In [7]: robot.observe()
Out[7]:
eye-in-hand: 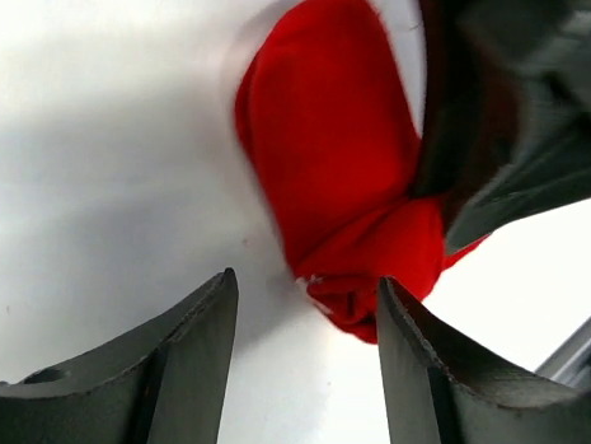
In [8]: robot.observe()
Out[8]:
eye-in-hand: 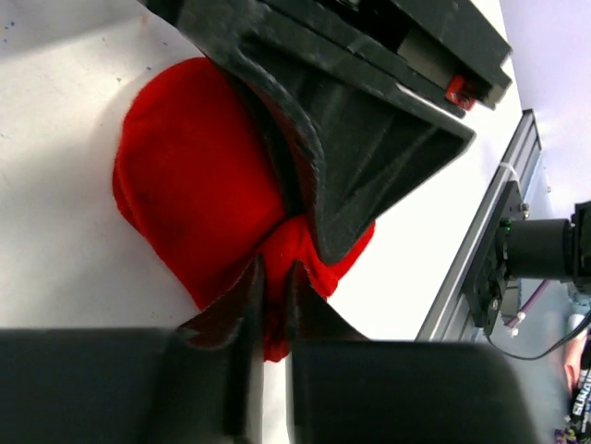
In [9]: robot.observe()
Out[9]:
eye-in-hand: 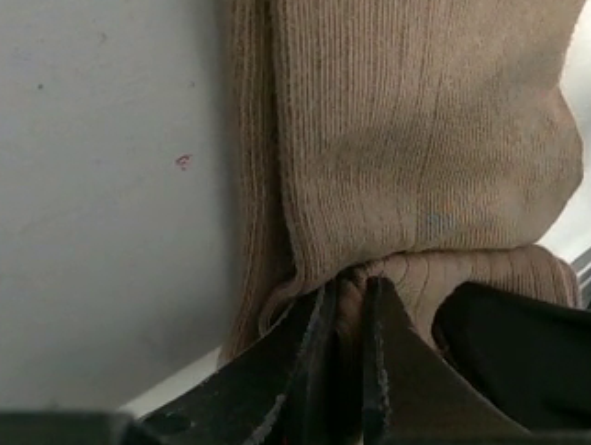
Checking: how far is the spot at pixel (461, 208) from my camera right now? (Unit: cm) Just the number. 15.1
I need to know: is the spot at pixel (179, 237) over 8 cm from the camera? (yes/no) yes
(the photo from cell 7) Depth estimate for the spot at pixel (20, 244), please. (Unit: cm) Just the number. 13.7
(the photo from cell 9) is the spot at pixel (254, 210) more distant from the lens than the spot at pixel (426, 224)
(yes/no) no
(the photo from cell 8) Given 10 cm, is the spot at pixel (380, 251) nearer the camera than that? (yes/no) no
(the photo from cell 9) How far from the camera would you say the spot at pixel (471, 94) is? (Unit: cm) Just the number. 13.5
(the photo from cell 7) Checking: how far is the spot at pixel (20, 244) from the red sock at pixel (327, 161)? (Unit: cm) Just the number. 9.8
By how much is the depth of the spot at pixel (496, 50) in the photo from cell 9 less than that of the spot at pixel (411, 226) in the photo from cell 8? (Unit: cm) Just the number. 14.2
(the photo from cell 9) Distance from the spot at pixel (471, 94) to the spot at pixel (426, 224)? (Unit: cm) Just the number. 2.8
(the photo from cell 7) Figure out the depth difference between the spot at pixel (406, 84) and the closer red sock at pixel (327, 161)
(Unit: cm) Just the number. 3.3
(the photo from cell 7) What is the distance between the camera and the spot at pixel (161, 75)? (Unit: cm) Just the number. 15.3
